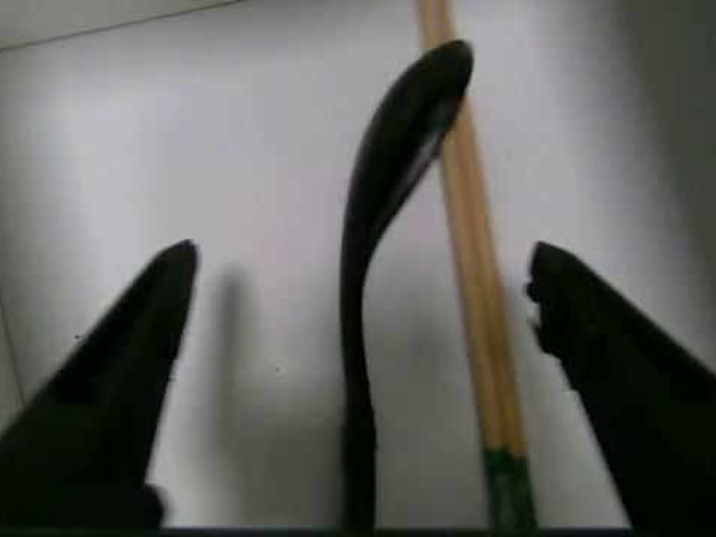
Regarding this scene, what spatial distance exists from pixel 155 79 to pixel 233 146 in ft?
0.111

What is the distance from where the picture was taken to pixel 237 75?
6.03 inches

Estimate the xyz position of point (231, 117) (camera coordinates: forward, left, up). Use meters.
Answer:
(0.153, 0.040, 0.048)

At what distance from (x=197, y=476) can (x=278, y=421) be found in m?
0.031

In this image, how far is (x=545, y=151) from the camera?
154 millimetres

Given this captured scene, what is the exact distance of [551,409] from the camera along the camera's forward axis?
0.505 feet

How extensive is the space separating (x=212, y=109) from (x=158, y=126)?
1.8 cm

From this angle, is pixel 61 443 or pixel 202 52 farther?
pixel 202 52

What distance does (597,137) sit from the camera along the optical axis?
0.496ft

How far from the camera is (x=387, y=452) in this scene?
0.153 m

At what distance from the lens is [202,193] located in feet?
0.502

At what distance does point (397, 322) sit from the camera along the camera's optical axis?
0.155 m

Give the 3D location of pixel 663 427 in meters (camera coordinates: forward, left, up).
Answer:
(0.075, -0.045, -0.024)

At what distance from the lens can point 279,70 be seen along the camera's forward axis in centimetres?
15.3

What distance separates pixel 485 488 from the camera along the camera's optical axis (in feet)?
0.505

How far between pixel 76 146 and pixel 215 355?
82mm

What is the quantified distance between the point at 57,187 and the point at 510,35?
0.153m

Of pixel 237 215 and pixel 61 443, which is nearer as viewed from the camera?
pixel 61 443

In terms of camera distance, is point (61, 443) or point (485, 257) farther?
point (485, 257)

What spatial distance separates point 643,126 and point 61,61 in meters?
0.185

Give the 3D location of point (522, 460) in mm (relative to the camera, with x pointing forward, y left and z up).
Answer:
(152, -50, -59)
